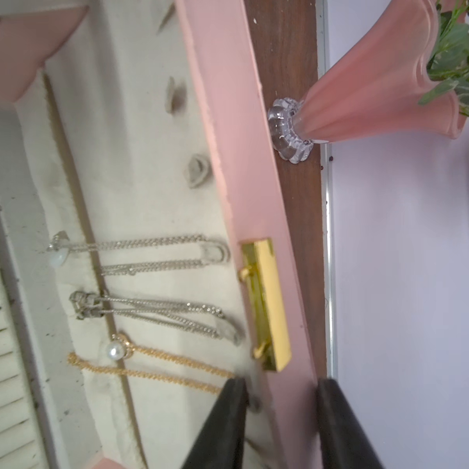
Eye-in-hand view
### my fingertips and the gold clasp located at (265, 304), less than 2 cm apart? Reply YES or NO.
NO

